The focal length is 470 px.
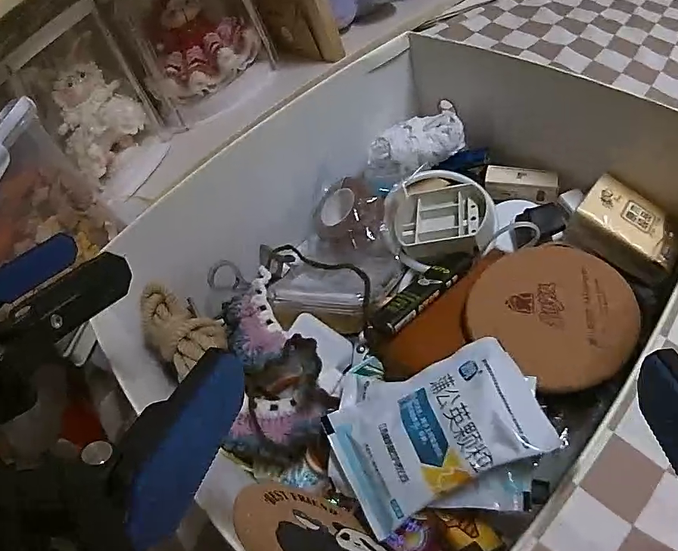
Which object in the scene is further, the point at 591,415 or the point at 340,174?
the point at 340,174

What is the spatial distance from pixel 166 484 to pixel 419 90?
366 mm

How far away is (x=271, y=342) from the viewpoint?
26.8cm

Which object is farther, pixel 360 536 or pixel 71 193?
pixel 71 193

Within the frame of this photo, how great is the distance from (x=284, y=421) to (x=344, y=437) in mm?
44

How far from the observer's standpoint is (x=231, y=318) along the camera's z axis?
297mm

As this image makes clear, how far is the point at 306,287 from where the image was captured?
0.942 ft

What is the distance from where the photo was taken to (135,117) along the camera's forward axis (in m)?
0.49

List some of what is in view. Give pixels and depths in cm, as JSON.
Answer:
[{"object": "round cork coaster", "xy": [553, 312], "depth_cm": 23.1}, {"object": "blue-white sachet", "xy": [462, 418], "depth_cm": 19.3}]

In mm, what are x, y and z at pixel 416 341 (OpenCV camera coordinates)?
(42, 37, 253)

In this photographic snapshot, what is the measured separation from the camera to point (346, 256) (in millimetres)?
290

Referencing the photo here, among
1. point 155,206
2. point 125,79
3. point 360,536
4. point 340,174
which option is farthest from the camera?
point 125,79

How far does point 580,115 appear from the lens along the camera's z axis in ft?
0.87

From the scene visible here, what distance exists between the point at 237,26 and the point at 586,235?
478 millimetres

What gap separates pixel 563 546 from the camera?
0.647 ft

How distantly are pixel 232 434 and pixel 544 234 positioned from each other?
22.8cm

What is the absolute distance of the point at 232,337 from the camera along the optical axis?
28.4 centimetres

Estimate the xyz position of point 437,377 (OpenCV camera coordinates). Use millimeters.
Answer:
(46, 50, 219)
